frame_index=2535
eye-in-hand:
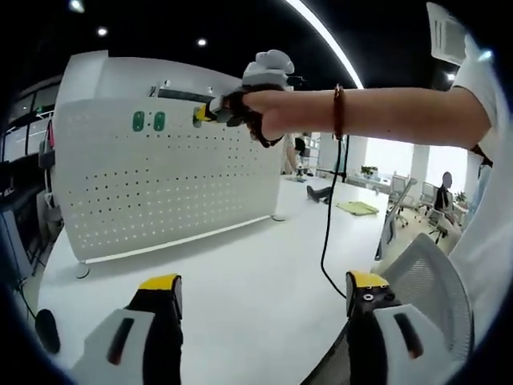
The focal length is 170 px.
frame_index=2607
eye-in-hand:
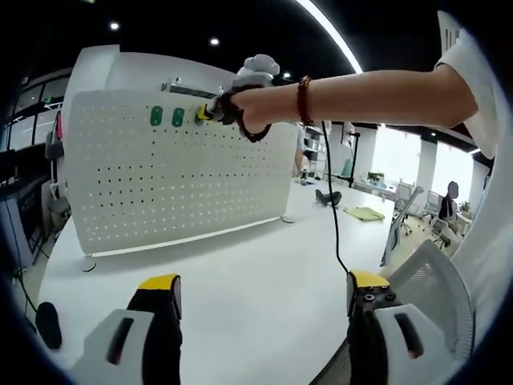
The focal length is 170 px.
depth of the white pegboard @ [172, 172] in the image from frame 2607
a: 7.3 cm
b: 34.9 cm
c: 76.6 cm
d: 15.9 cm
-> b: 34.9 cm
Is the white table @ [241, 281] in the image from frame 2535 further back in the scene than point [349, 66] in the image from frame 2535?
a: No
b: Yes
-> a: No
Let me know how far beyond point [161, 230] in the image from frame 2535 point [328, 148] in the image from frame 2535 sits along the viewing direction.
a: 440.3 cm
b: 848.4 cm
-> a: 440.3 cm
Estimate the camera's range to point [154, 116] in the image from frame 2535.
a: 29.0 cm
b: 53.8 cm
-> a: 29.0 cm
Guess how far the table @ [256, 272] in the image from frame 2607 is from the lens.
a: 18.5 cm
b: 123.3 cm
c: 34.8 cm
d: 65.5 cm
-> c: 34.8 cm
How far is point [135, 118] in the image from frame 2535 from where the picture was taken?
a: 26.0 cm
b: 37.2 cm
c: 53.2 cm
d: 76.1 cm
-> a: 26.0 cm
